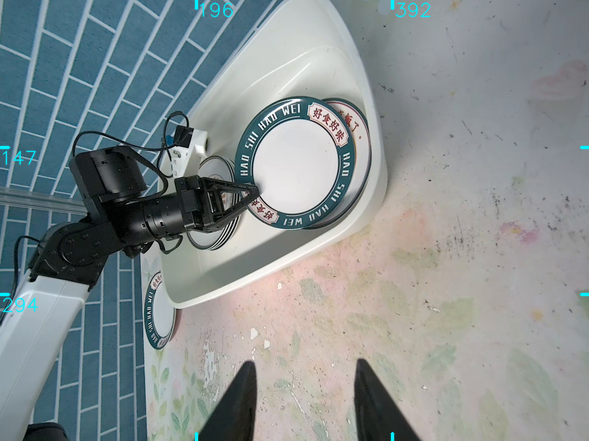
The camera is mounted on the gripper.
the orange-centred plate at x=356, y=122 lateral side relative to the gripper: Right
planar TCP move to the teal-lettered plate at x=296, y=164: 0 mm left, 5 mm up
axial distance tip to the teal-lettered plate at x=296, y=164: 301 mm
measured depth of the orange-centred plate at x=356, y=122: 326 mm
